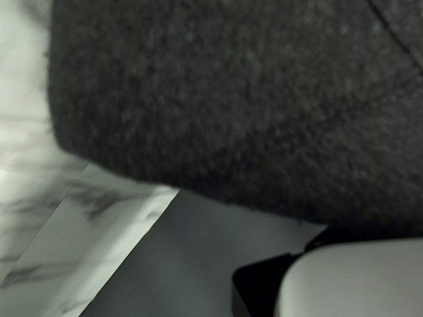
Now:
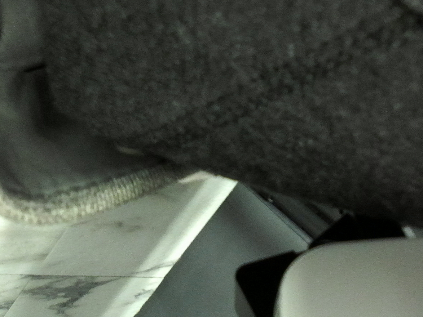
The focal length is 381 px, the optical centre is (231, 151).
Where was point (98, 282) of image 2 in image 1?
[121, 197]
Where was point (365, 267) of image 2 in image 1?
on the gripper
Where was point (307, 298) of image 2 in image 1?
on the gripper
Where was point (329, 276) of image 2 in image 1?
on the gripper
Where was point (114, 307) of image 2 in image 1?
[131, 221]
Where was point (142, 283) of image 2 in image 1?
[154, 204]
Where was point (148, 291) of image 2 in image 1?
[158, 212]
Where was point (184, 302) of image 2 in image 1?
[186, 225]
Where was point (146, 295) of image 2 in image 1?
[156, 216]
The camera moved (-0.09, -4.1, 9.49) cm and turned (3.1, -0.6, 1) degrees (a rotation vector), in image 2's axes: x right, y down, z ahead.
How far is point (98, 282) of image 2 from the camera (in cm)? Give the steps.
In image 1: (121, 197)
Lens distortion: small
Corrected for the turn = (121, 197) rotated by (-3.1, 0.6, -1) degrees = (125, 220)
Shift in y = 220 − 282 = -62 px
Pixels from centre = 220 − 151 = 69 px
Depth = (focal length × move down − pixels from centre × move ahead) / shift = (381 × (-4.1) − 69 × 9.49) / (-62) = (-1562.1 − 654.81) / (-62) = -2216.91 / (-62) = 35.8 cm
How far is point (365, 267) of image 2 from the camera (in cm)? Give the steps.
In image 1: it moves with the camera, so can't triangulate
Depth ≈ 7.2 cm
